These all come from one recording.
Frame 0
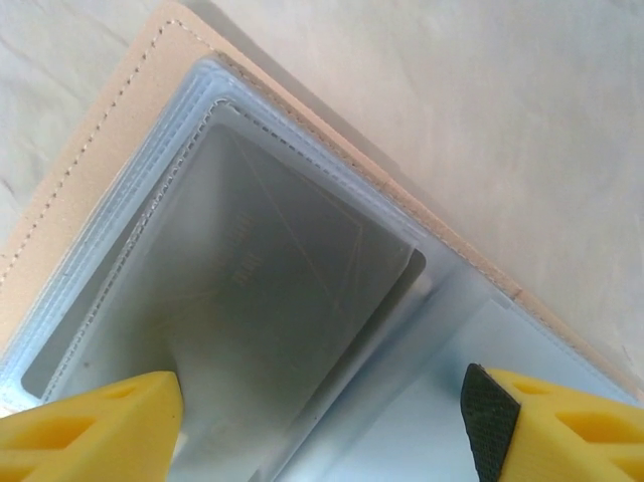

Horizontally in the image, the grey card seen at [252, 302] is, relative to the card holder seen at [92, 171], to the right.
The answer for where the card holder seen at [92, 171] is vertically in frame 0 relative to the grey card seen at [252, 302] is up.
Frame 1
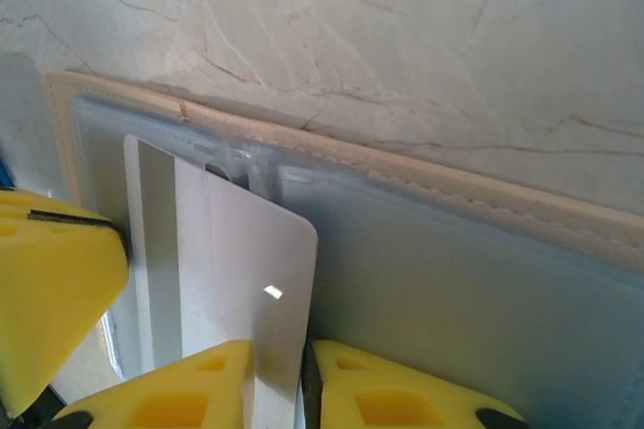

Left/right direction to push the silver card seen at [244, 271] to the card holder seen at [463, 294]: right.
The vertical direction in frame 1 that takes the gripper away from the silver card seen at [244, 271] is down.
